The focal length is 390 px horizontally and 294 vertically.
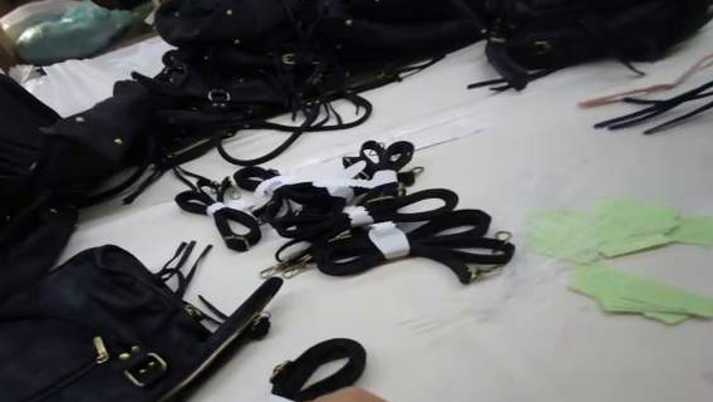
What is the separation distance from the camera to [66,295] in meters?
0.34

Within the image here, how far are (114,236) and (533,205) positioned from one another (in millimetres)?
496

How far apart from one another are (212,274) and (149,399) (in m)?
0.18

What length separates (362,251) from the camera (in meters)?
0.41

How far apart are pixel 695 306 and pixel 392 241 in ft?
0.74

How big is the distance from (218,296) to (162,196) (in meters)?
0.28

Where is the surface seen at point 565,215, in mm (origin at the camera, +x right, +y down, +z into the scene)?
(195, 25, 465)

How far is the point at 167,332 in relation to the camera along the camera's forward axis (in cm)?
31.3

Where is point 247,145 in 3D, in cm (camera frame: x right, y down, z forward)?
(-17.9, -12.2, 65.8)

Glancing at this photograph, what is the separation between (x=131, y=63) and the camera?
1203 mm

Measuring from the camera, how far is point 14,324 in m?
0.31

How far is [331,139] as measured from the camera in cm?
64.4

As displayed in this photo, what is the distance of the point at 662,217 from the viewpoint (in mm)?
453

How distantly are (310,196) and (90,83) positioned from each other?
1002 millimetres

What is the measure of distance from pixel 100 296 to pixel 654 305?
18.76 inches

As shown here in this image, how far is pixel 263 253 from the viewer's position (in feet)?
1.47

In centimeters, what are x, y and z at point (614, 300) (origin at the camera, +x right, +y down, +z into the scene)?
(19.9, 11.0, 37.3)

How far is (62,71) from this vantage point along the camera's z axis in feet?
3.67
